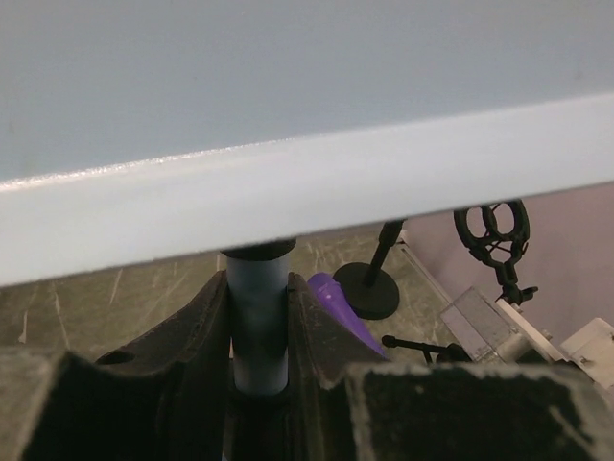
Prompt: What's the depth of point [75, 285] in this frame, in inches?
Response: About 22.2 inches.

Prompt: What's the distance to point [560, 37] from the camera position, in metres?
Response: About 0.091 metres.

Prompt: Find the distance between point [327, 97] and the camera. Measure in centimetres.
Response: About 8.6 centimetres.

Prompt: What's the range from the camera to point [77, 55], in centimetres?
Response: About 8.0 centimetres.

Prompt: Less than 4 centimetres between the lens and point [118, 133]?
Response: No.

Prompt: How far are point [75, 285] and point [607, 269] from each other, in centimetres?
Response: About 69.2 centimetres.

